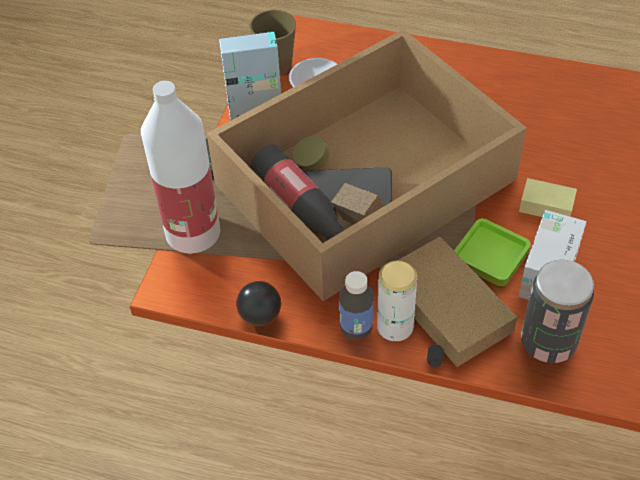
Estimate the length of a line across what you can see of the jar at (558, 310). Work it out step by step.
Physical span ≈ 8.1 cm
Endpoints: (528, 302), (586, 319)
Span in pixels = √((586 - 528)² + (319 - 302)²) = 60 px
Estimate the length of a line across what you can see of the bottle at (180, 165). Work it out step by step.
Physical span ≈ 8.6 cm
Endpoints: (150, 173), (208, 159)
Span in pixels = √((208 - 150)² + (173 - 159)²) = 60 px
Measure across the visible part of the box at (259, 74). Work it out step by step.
Physical span ≈ 8.7 cm
Endpoints: (225, 79), (278, 72)
Span in pixels = √((278 - 225)² + (79 - 72)²) = 53 px
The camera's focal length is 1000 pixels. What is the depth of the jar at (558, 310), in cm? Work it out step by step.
Distance from the camera = focal length · physical span / span in pixels = 1000 · 8.1 / 60 = 135.0 cm
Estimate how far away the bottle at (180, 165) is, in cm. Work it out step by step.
Distance from the camera = focal length · physical span / span in pixels = 1000 · 8.6 / 60 = 143.3 cm
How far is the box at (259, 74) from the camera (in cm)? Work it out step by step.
Distance from the camera = focal length · physical span / span in pixels = 1000 · 8.7 / 53 = 164.2 cm
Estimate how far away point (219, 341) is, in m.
2.561
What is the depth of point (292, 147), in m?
1.712
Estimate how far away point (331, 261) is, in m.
1.455
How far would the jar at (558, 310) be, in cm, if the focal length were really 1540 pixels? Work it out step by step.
Distance from the camera = focal length · physical span / span in pixels = 1540 · 8.1 / 60 = 207.9 cm
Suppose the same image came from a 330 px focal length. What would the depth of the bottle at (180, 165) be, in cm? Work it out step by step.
Distance from the camera = focal length · physical span / span in pixels = 330 · 8.6 / 60 = 47.3 cm
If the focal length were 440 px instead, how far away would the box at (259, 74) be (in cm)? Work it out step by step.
Distance from the camera = focal length · physical span / span in pixels = 440 · 8.7 / 53 = 72.2 cm
